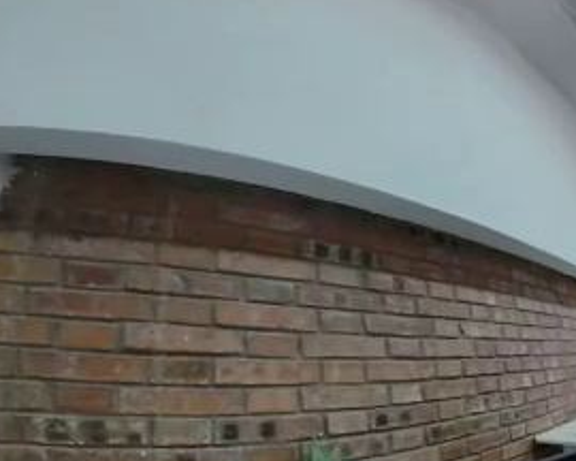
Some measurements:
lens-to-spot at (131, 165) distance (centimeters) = 69.1
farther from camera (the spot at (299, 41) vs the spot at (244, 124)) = spot at (299, 41)
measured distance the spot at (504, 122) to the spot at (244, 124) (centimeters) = 122.3
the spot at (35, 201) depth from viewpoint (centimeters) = 57.7
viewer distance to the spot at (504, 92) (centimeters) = 144.9
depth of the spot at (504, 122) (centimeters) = 127.2
